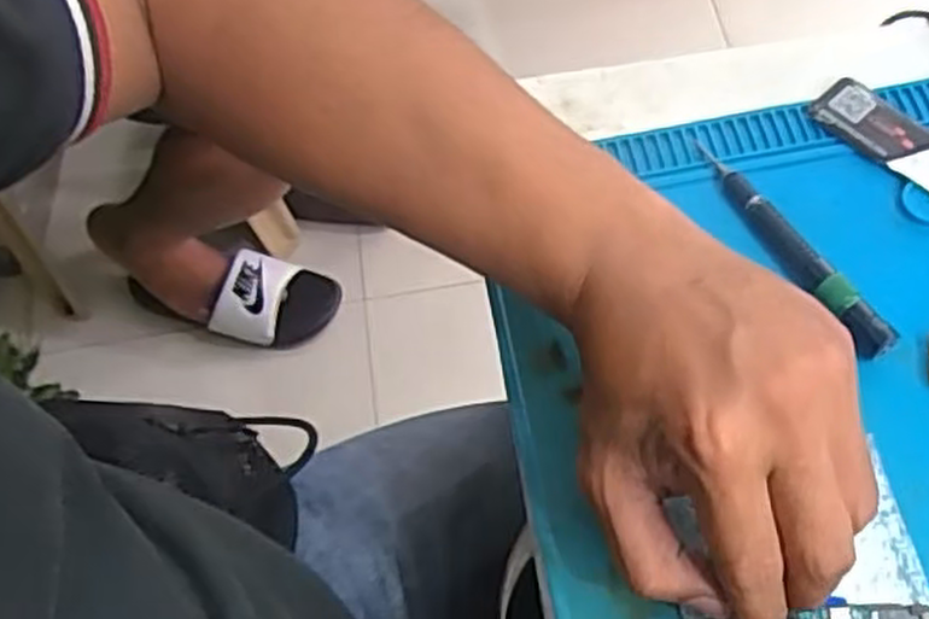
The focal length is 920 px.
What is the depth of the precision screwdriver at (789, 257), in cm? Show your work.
Edges: (695, 140), (882, 351)
Real size across the line of sight ≈ 12.6 cm
Apparent size = √((882 - 695)² + (351 - 140)²) = 282 px
Distance = focal length × real size / apparent size = 920 × 12.6 / 282 = 41.1 cm
